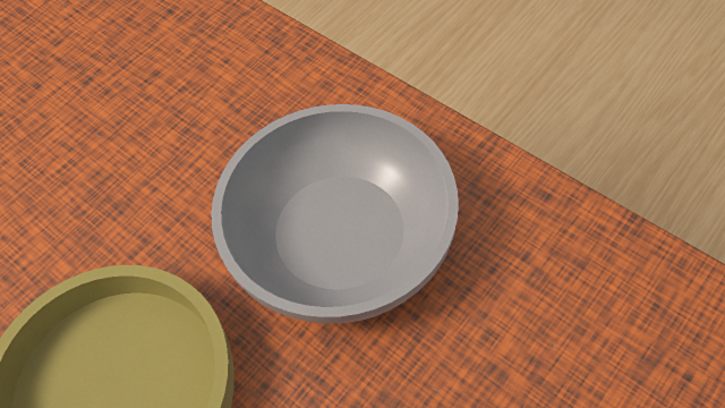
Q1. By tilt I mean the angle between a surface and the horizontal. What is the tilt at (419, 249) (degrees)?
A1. 36

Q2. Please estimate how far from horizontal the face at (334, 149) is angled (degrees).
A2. 39

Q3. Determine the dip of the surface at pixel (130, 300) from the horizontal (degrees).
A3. 0

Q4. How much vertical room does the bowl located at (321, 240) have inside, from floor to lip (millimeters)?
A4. 20

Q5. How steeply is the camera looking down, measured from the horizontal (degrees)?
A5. 59

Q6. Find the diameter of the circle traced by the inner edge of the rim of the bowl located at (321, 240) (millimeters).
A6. 76

